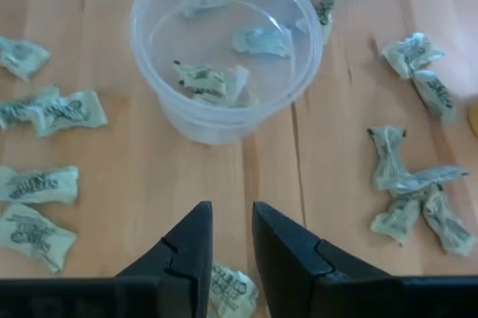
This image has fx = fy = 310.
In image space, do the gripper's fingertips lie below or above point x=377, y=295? above
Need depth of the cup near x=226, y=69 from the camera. 255mm
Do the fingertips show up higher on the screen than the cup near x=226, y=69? no
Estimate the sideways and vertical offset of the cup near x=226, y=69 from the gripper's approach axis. right by 3mm, up by 42mm
